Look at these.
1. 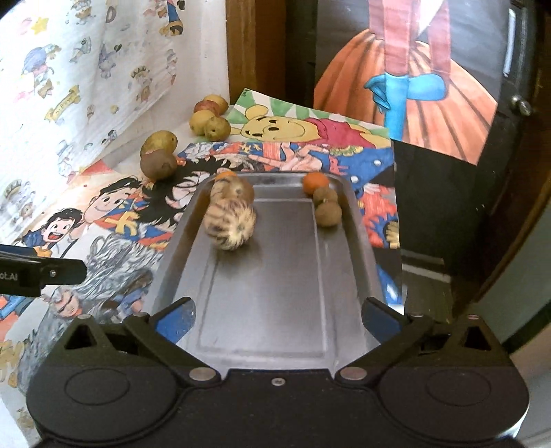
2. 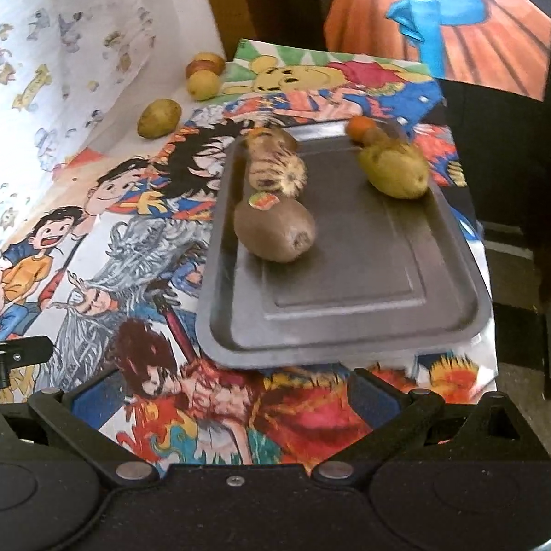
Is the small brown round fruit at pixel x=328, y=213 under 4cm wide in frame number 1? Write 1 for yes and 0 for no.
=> 1
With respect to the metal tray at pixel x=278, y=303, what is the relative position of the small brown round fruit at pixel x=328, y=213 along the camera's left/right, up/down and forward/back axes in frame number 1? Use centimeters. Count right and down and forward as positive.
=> 5.3, -8.2, 6.0
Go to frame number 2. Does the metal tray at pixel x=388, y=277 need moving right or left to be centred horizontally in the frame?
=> left
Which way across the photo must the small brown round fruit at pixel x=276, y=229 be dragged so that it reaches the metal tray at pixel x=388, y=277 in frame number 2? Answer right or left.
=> right
